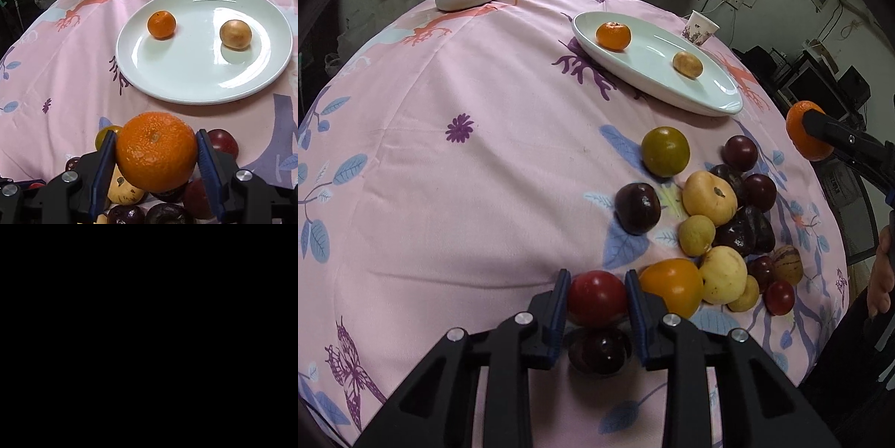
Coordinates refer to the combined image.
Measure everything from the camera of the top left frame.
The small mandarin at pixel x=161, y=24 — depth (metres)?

0.316

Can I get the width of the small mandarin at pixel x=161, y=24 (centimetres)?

4.5

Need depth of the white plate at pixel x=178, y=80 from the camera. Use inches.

10.9

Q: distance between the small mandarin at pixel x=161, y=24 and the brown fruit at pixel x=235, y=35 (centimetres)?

11.3

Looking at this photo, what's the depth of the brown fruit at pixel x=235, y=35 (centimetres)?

26.7

